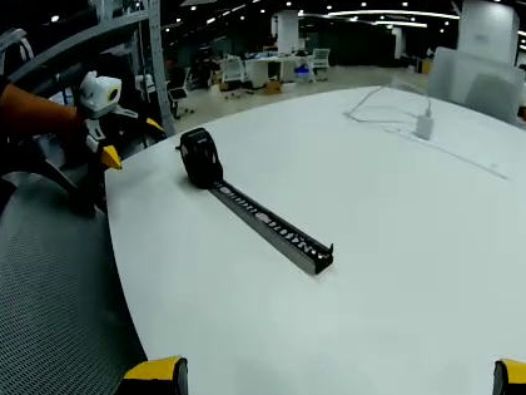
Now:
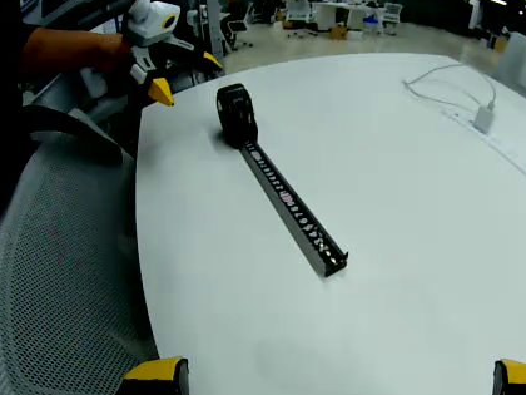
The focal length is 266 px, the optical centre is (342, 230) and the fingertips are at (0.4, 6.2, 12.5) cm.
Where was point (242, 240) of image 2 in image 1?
[225, 259]
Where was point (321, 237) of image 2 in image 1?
[303, 241]
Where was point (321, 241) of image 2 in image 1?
[304, 244]
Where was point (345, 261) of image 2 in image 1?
[331, 256]
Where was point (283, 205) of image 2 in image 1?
[261, 223]
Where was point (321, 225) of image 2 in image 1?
[301, 231]
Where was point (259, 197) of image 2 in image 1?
[235, 223]
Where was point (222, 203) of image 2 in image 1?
[200, 234]
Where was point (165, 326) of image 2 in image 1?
[157, 348]
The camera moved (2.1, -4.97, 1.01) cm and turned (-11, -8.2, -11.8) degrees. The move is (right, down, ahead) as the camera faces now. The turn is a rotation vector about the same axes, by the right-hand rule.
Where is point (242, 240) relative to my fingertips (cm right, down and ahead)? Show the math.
In image 1: (225, 259)
Lens distortion: small
With the camera's turn undone = (225, 259) rotated by (11, 8.2, 11.8) degrees = (269, 188)
Parallax in y = 188 - 240 = -52 px
Pixels from centre = 188 - 230 = -42 px
Depth = (focal length * move down - pixels from centre * move ahead) / parallax = (266 * (-4.97) - (-42) * 1.01) / (-52) = (-1322.02 - (-42.42)) / (-52) = -1279.6 / (-52) = 24.6 cm
Right of the camera: about -9.8 cm
Down from the camera: about 1.0 cm
Offset = (right, down, depth) - fingertips = (-9.8, 1.0, 24.6) - (0.4, 6.2, 12.5) = (-10.2, -5.2, 12.1) cm
Would closing now pinch that exact spot? no
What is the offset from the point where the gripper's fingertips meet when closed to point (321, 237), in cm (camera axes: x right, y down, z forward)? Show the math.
In image 1: (303, 241)
Lens distortion: small
With the camera's turn undone = (303, 241) rotated by (11, 8.2, 11.8) degrees = (345, 186)
Parallax in y = 186 - 237 = -51 px
Pixels from centre = 186 - 230 = -44 px
Depth = (focal length * move down - pixels from centre * move ahead) / parallax = (266 * (-4.97) - (-44) * 1.01) / (-51) = (-1322.02 - (-44.44)) / (-51) = -1277.58 / (-51) = 25.1 cm
Right of the camera = (x - centre x) * depth / focal length = (321 - 342) * 25.1 / 266 = -2.0 cm
Down from the camera = (y - centre y) * depth / focal length = (237 - 230) * 25.1 / 266 = 0.7 cm
Offset = (right, down, depth) - fingertips = (-2.0, 0.7, 25.1) - (0.4, 6.2, 12.5) = (-2.4, -5.5, 12.6) cm
Would closing now pinch that exact spot? no
